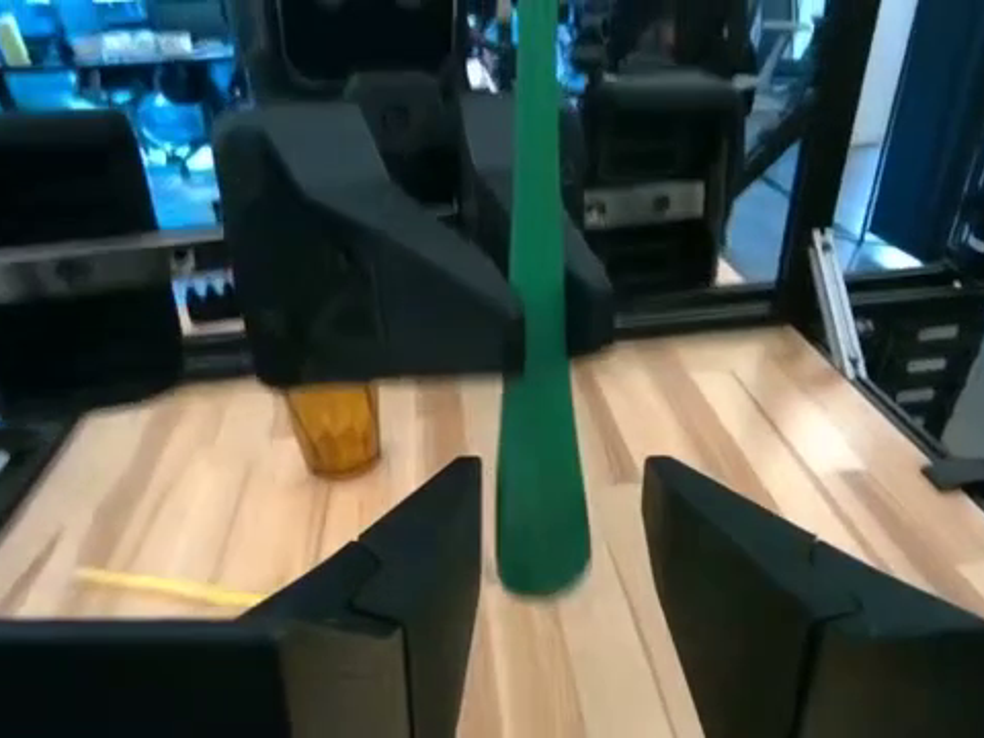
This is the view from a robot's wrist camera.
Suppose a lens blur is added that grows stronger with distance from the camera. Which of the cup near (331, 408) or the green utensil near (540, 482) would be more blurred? the cup
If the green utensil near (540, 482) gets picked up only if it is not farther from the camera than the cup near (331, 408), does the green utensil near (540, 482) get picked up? yes
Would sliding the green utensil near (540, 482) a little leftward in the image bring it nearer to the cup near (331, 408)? yes
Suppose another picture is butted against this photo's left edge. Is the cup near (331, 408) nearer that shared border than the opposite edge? yes
